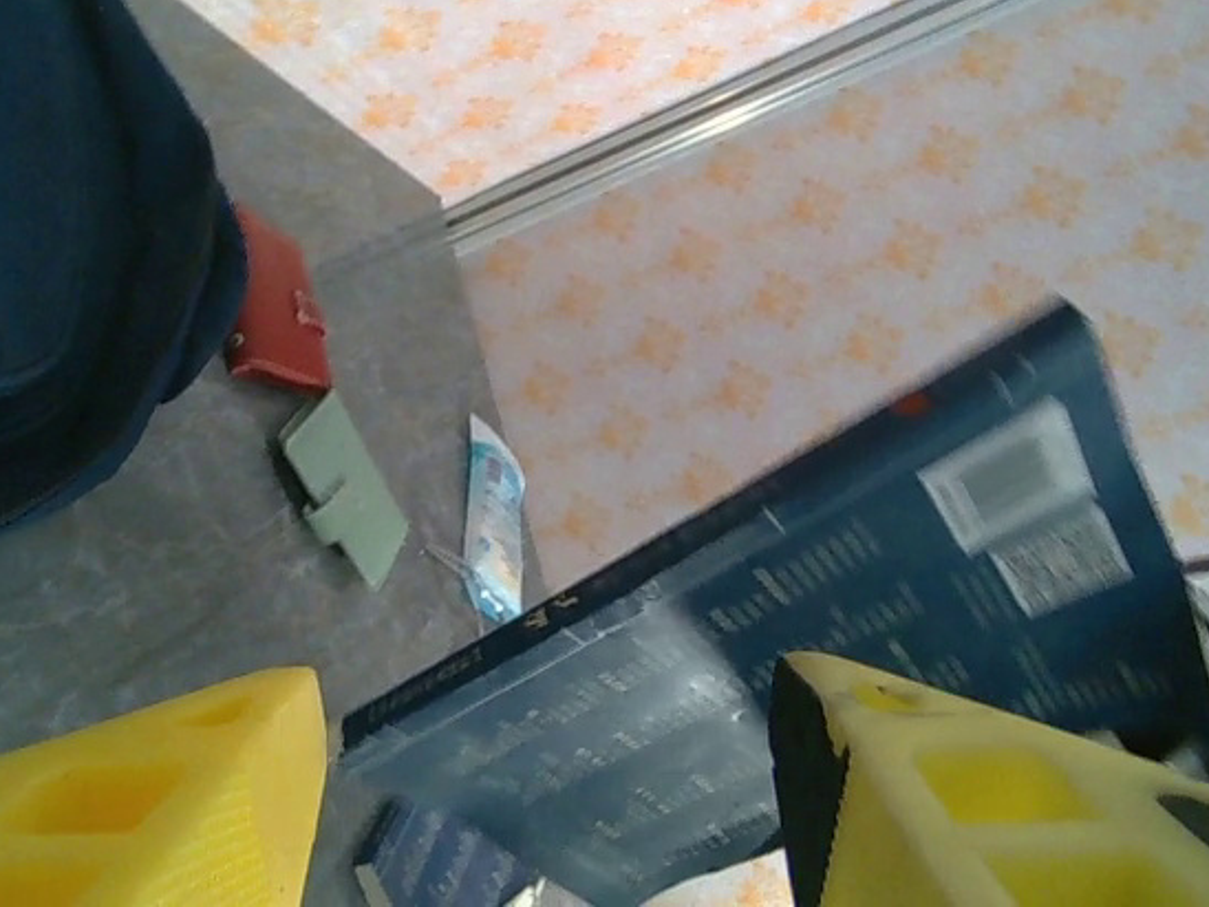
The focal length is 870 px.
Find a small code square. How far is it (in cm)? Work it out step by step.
Location: (1068, 559)
Edge pixels: (1012, 588), (1115, 538)
Size in pixels = sqrt((1115 - 1012)^2 + (588 - 538)^2) = 114 px
True size ≈ 2.3 cm
Distance = focal length * true size / size in pixels = 870 * 2.3 / 114 = 17.6 cm
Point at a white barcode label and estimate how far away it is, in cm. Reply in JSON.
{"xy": [998, 479], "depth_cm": 16.6}
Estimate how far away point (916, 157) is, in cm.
79.5
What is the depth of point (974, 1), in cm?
77.5
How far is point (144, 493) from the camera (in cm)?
38.3
